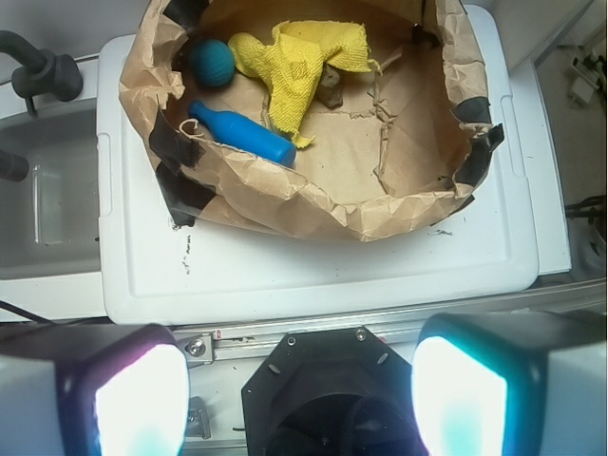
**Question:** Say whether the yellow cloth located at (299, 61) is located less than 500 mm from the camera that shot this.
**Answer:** Yes

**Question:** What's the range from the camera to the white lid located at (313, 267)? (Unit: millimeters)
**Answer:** 287 mm

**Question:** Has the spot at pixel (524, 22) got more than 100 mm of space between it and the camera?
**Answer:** Yes

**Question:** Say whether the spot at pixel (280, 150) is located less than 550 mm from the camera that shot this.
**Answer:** Yes

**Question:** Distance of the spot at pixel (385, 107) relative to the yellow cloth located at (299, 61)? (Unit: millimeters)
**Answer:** 96 mm

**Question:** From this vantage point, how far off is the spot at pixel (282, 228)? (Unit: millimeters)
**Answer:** 206 mm

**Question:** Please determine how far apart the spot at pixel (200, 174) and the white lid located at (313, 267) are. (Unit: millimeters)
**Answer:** 136 mm

